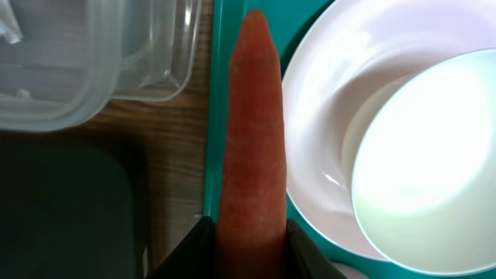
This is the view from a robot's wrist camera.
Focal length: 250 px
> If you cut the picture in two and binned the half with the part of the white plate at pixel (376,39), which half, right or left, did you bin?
Right
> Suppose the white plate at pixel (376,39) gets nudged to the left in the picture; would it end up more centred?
Yes
